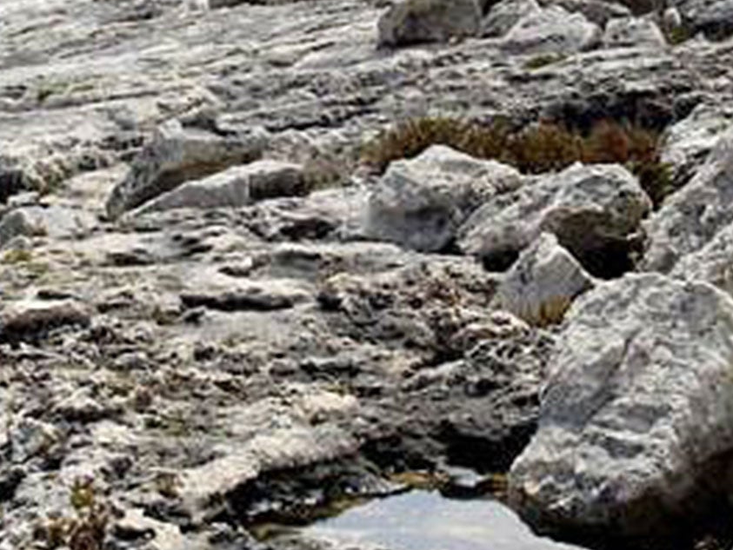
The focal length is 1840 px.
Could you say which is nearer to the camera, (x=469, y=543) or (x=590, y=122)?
(x=469, y=543)

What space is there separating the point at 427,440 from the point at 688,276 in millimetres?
1478

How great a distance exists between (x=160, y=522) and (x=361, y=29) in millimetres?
12937

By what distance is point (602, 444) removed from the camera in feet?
24.1

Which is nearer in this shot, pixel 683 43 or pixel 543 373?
pixel 543 373

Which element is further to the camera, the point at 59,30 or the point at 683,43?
the point at 59,30

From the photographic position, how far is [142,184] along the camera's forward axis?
45.1 ft

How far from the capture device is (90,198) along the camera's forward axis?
47.8 feet

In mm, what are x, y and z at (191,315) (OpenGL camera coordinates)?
(-997, -232, -10502)

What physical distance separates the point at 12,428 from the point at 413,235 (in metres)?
3.65

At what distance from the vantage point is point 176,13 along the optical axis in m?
25.0

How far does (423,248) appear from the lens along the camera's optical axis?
459 inches

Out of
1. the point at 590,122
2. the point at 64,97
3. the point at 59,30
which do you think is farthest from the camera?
the point at 59,30

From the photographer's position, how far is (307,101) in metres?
16.3

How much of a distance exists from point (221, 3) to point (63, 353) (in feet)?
49.1

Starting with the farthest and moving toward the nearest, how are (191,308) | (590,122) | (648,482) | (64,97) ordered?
1. (64,97)
2. (590,122)
3. (191,308)
4. (648,482)

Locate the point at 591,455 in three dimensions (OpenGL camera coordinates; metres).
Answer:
(0.89, -0.72, -7.33)

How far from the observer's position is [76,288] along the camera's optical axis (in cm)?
1105

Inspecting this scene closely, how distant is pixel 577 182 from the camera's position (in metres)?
11.0

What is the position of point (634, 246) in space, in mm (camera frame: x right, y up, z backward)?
(1578, 170, -10855)

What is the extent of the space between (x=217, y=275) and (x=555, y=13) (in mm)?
7200

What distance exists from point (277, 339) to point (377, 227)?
200cm

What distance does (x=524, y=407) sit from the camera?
8816mm
